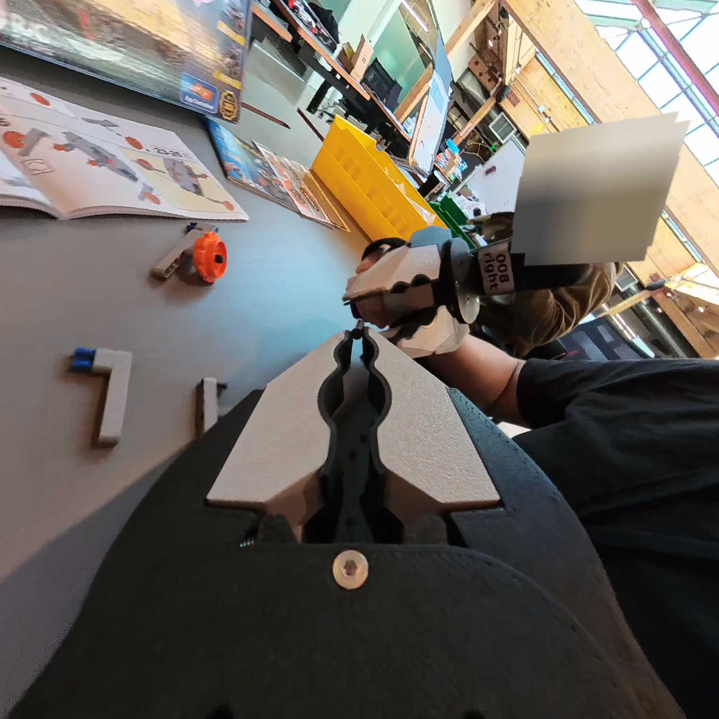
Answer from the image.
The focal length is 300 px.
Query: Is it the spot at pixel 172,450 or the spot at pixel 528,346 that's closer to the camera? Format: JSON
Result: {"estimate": "spot at pixel 172,450"}
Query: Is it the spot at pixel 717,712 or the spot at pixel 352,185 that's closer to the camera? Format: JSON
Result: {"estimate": "spot at pixel 717,712"}
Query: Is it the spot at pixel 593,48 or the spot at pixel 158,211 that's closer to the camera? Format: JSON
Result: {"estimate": "spot at pixel 158,211"}
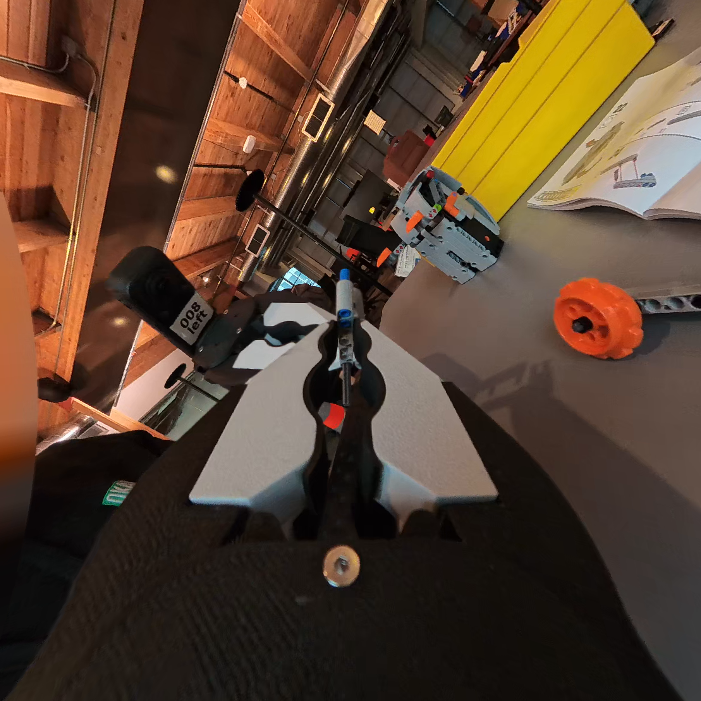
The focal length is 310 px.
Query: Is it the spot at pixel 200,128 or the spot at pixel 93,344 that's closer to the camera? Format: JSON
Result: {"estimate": "spot at pixel 200,128"}
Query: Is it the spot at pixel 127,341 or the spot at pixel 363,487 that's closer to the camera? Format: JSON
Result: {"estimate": "spot at pixel 363,487"}
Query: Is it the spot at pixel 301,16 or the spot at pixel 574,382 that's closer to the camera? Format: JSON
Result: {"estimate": "spot at pixel 574,382"}
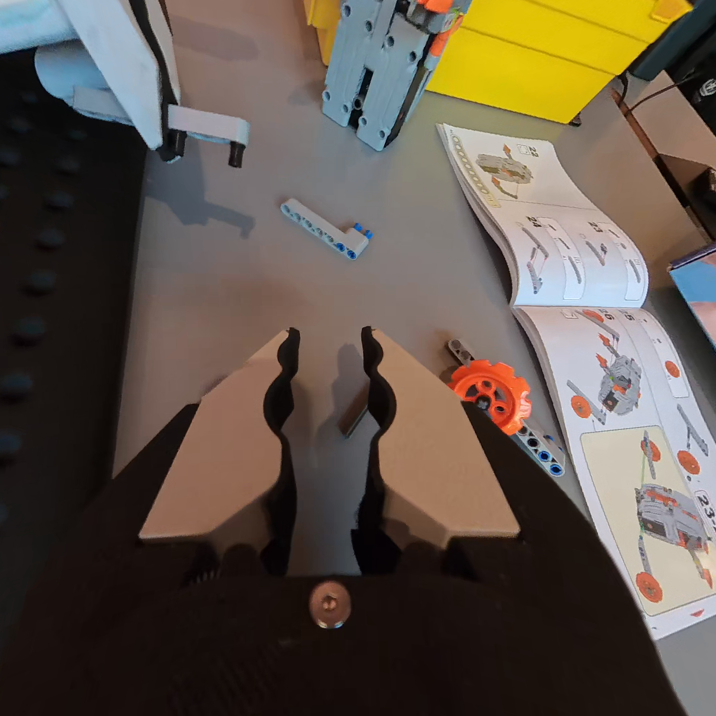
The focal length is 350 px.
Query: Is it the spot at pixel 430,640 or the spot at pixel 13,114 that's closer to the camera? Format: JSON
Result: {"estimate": "spot at pixel 430,640"}
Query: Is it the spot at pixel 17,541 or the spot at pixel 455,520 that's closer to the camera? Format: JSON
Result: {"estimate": "spot at pixel 455,520"}
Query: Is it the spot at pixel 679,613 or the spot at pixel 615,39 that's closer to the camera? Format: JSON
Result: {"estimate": "spot at pixel 679,613"}
